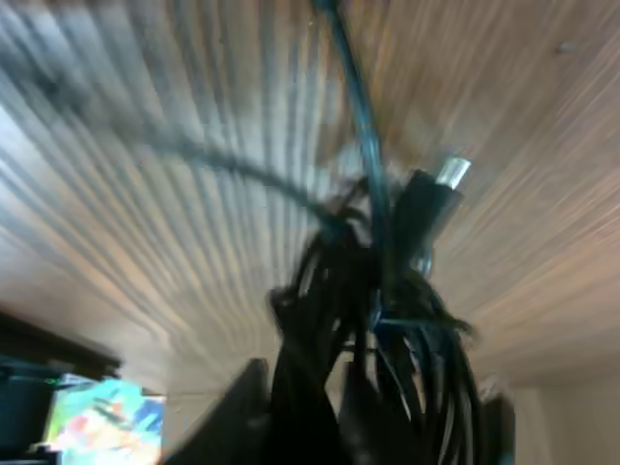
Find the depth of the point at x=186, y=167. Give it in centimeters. 14.1 centimeters
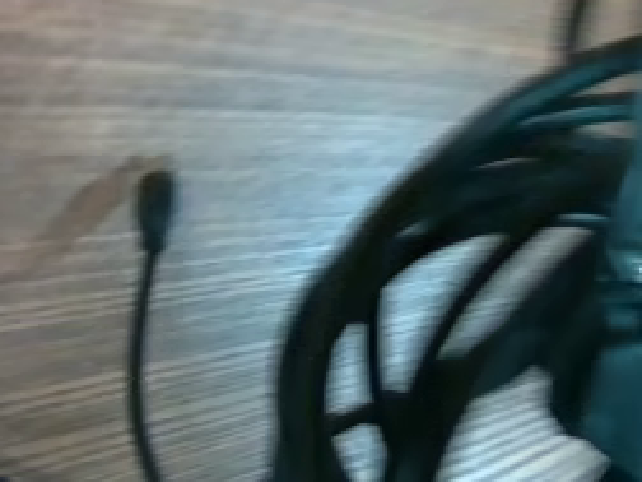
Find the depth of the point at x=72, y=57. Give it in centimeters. 21.3 centimeters
